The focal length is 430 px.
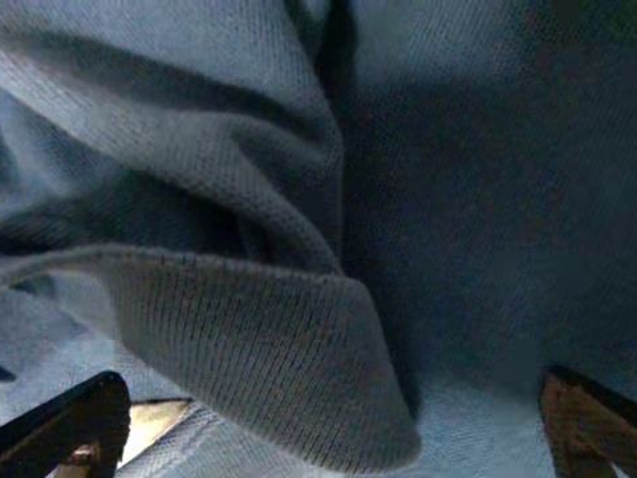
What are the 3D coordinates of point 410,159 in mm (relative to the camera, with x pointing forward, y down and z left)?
(98, -18, -21)

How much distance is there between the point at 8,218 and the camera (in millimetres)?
107

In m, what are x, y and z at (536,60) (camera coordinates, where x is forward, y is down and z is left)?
(0.087, -0.037, -0.045)

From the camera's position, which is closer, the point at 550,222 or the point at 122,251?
the point at 122,251

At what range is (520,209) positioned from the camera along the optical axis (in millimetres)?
91

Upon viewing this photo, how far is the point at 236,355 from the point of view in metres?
0.078

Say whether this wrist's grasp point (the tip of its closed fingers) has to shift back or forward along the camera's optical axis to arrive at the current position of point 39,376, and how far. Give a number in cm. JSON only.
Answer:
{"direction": "forward", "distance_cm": 3.4}

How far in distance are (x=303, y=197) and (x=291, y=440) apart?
48 millimetres

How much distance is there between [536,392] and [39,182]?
124mm

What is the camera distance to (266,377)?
0.079 metres

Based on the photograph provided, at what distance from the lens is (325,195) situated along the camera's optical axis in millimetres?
89

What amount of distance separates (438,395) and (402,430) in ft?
0.051

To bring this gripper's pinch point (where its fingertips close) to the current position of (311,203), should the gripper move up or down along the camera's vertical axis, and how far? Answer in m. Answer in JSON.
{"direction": "up", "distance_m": 0.041}

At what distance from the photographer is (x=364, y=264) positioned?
0.105 m

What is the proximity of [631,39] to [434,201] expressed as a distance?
4.8cm

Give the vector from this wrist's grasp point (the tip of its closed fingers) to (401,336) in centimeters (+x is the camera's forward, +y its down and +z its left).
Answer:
(0.9, -1.0, -1.9)

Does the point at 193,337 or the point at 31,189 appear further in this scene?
the point at 31,189

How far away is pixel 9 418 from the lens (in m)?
0.132

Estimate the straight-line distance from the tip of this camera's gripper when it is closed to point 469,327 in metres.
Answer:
0.037

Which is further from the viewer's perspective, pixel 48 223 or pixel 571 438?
pixel 48 223

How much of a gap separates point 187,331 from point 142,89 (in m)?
0.050

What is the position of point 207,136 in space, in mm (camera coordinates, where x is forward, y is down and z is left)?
(75, -18, 19)

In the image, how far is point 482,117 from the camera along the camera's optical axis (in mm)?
92

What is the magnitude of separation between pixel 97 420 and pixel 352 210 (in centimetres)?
7.1

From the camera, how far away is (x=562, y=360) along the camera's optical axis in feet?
0.303
